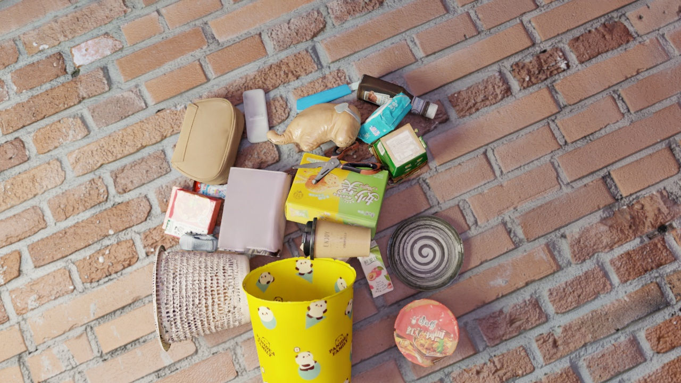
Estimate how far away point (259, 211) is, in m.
1.088
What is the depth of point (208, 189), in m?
1.177
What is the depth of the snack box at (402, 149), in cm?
114.5
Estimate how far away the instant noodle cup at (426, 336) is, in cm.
108.0
